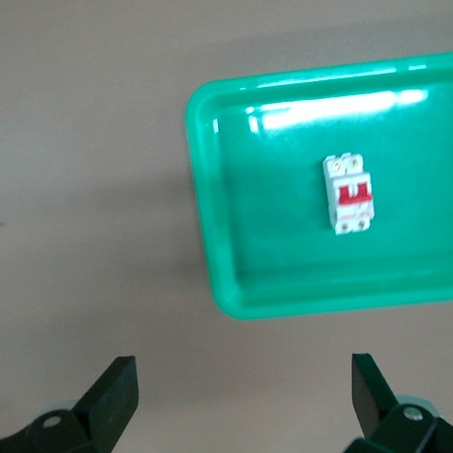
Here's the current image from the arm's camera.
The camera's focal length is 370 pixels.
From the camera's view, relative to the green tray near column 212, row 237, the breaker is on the right.
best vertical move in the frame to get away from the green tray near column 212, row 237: down
